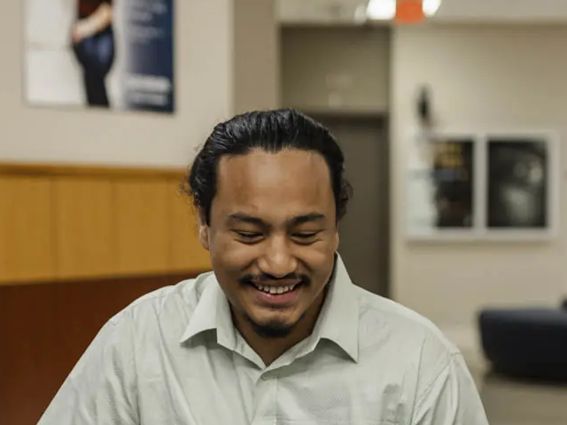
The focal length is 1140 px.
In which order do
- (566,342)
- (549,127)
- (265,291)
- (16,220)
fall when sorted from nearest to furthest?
(265,291) < (16,220) < (566,342) < (549,127)

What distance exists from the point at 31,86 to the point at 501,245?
22.8 feet

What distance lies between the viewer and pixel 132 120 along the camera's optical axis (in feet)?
17.9

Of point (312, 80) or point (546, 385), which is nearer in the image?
point (546, 385)

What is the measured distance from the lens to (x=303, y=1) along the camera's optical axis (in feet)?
33.7

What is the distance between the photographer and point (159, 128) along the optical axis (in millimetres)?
5576

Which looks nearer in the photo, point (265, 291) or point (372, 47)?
point (265, 291)

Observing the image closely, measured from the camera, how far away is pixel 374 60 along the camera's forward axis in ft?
36.6

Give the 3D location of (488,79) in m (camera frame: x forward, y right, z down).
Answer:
(11.10, 2.02, -1.31)

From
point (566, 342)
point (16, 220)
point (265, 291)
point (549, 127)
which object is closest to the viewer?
point (265, 291)

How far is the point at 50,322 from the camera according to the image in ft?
16.7

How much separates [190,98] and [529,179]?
19.8 ft

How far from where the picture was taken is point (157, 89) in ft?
18.2

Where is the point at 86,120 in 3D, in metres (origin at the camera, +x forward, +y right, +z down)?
(5.23, -0.89, -0.42)

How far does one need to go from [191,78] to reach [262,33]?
0.64 m

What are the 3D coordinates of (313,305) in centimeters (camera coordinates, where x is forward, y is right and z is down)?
(175, 5, 14)

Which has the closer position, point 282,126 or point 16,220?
point 282,126

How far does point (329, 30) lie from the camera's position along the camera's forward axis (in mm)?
11163

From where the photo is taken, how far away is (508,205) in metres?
11.1

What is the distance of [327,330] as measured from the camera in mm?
1720

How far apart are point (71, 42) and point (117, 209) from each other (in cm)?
80

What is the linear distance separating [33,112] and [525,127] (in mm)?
6961

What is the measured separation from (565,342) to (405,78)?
484cm
